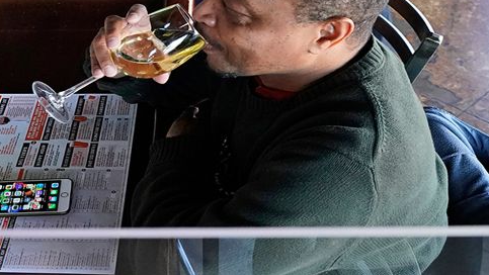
distance from camera to the smartphone on counter in m? Format: JSON
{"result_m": 1.15}

Please estimate how far the wine glass near (138, 55) lies from the smartphone on counter near (19, 197). Answer in m. Format: JSON
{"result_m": 0.31}

